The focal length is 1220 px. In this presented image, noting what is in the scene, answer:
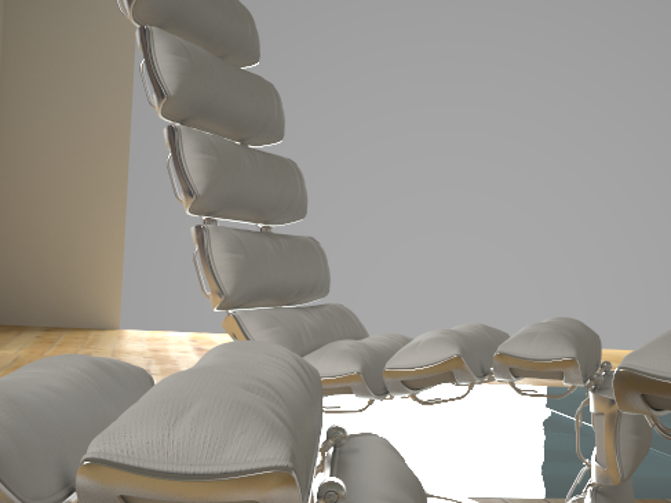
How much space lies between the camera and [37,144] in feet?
23.9

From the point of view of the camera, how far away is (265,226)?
228 centimetres

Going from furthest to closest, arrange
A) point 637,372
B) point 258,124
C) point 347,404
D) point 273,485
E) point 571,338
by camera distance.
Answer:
point 347,404, point 258,124, point 571,338, point 637,372, point 273,485

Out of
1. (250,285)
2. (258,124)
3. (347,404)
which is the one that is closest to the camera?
(250,285)

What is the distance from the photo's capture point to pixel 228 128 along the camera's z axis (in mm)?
2194

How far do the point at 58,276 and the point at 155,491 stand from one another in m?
6.77

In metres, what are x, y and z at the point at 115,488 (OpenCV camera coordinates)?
(-0.12, 0.13, 0.70)

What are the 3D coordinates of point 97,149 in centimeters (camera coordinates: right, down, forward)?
(-139, -60, 734)

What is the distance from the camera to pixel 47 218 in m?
7.29

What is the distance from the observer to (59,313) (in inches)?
288

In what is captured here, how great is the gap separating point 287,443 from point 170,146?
1241 mm

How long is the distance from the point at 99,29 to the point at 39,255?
1.37 m

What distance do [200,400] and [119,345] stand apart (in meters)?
5.52

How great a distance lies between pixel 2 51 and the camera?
23.8ft

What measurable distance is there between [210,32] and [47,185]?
209 inches

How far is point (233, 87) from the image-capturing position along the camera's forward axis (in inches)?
83.1

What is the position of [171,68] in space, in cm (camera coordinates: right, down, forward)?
(-25, -28, 191)

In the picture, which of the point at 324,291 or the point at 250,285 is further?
the point at 324,291

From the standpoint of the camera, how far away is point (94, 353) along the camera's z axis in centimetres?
561

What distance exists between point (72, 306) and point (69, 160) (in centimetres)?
85

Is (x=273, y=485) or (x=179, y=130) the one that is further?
(x=179, y=130)

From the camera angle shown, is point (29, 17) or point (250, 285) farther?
point (29, 17)

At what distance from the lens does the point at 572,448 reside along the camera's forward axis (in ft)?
10.7
